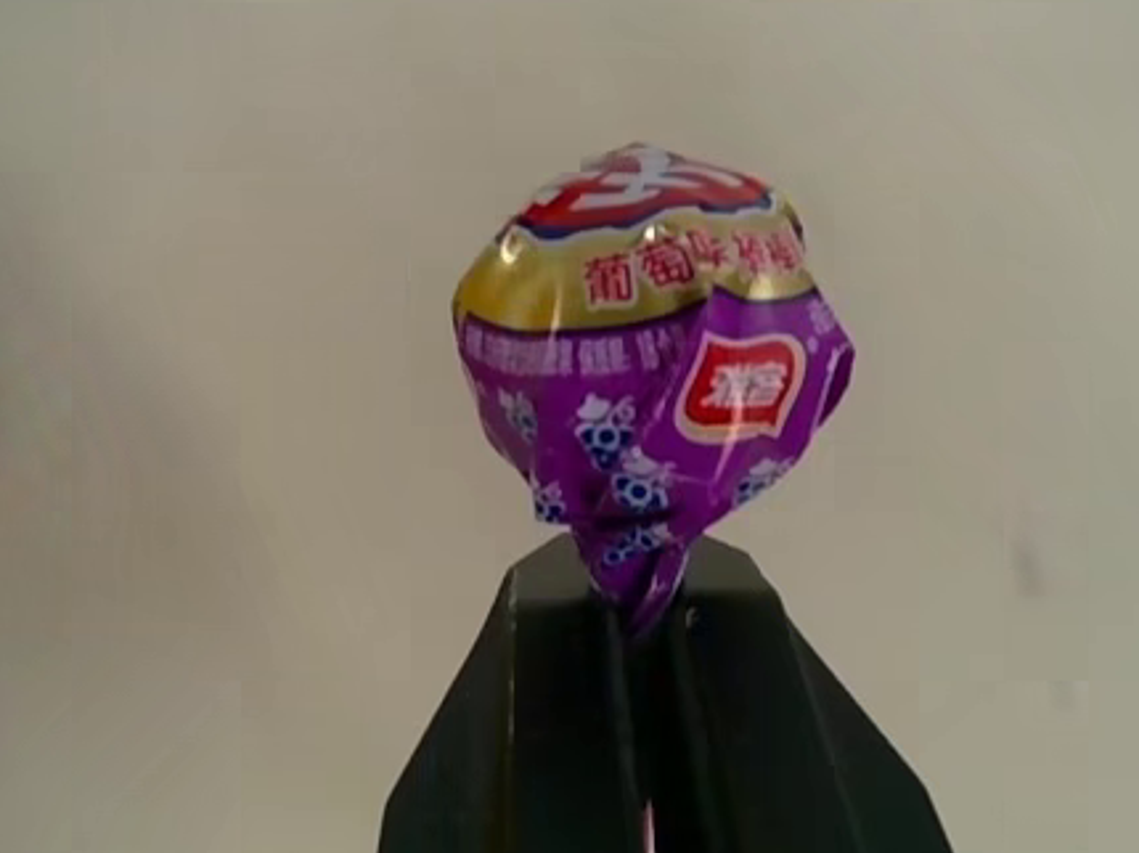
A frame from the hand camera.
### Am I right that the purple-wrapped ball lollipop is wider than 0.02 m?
yes

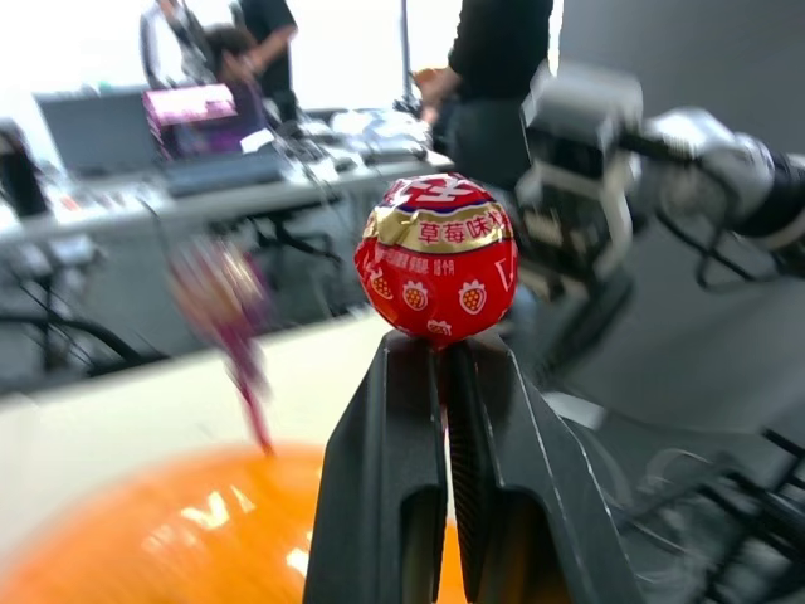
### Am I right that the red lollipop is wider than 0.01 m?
yes

